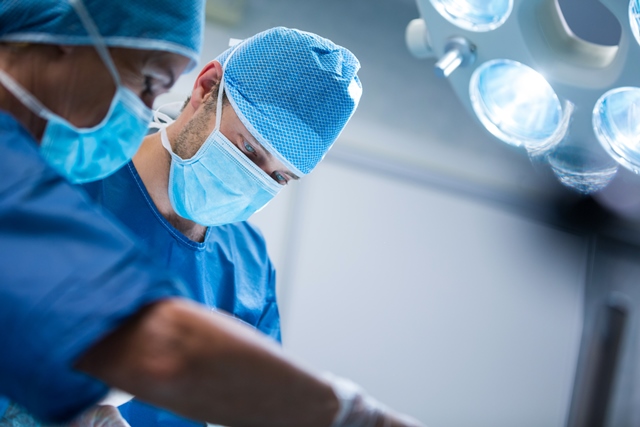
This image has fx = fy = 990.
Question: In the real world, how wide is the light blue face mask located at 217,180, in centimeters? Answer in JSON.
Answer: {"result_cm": 16.1}

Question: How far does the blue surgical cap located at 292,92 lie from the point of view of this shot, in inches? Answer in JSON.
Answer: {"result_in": 42.3}

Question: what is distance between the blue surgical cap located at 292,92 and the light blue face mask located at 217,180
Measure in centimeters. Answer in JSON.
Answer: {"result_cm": 12.8}

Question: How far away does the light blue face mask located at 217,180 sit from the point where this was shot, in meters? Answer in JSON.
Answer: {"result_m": 1.098}

